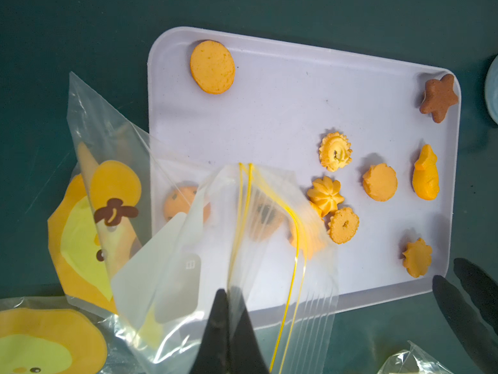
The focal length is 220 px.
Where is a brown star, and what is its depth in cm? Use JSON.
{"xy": [441, 97], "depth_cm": 25.9}
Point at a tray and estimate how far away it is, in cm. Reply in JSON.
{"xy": [304, 92], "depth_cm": 22.6}
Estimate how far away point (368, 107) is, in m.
0.249
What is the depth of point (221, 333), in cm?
7.0
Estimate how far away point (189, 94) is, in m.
0.196
